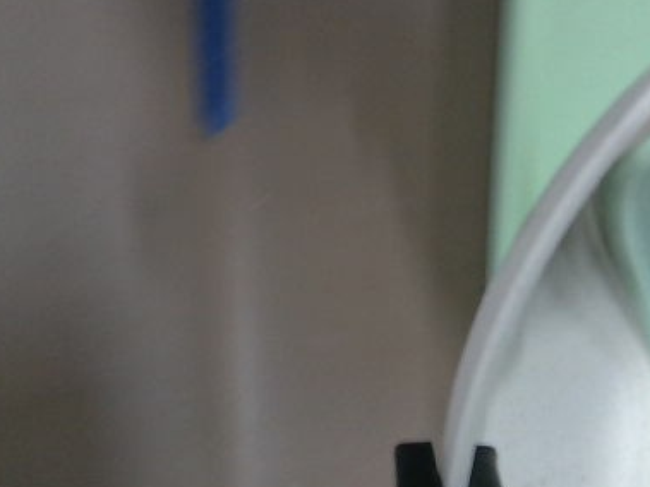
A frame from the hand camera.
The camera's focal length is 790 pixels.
range delta the spot at pixel (343, 369) minus the spot at pixel (637, 398): 94mm
real distance the spot at pixel (520, 192) to the spot at pixel (343, 369): 84mm
camera depth of the spot at pixel (520, 192): 263mm
point-to-point distance the spot at pixel (637, 398)–the spot at pixel (158, 71): 159mm
camera depth of the spot at pixel (139, 79): 235mm
straight-line distance the spot at pixel (139, 79) to the spot at pixel (234, 350): 89mm
the spot at pixel (234, 350) z-depth: 258mm
